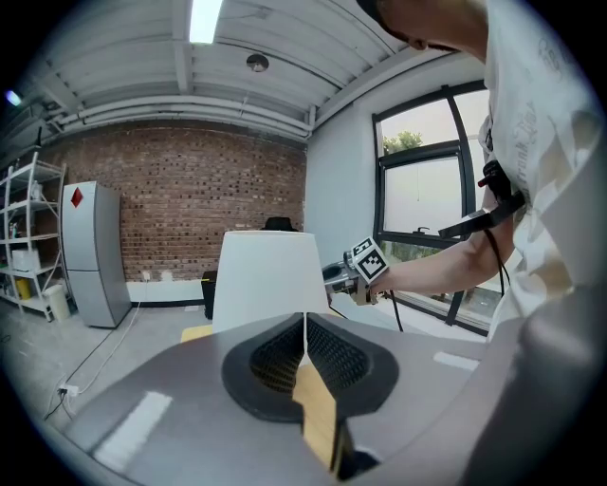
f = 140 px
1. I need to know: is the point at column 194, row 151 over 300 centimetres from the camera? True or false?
false
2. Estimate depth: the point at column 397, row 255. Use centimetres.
The depth is 132.8 centimetres.
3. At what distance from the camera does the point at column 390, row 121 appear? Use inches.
Somewhere near 46.8 inches.
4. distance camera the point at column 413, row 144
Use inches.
Estimated at 41.0 inches.
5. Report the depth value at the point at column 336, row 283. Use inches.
I'd estimate 12.6 inches.
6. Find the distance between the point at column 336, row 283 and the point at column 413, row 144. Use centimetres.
Best guess: 162.6 centimetres.
